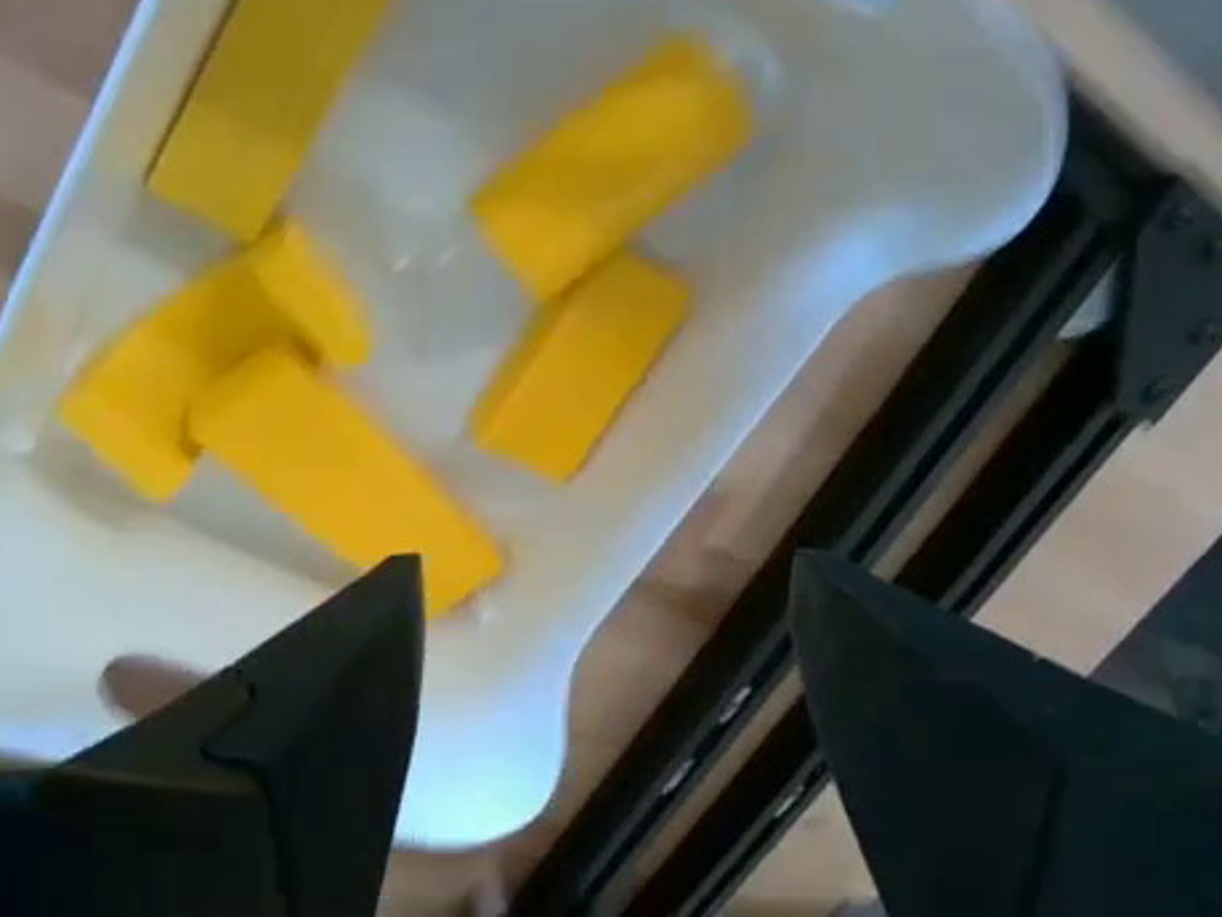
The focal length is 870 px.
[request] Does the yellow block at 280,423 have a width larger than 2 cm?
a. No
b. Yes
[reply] b.
